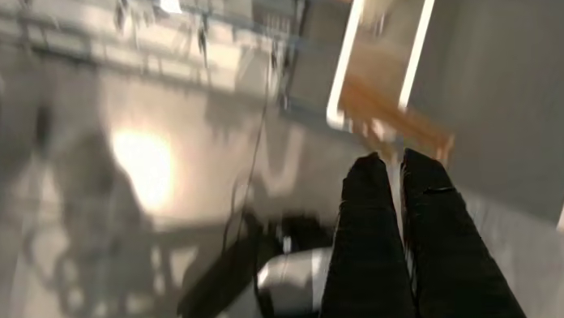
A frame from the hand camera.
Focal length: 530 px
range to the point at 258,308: 33 in
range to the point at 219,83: 38 in
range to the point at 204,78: 38 in
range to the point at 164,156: 38 in
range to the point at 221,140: 39 in
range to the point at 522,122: 14 in
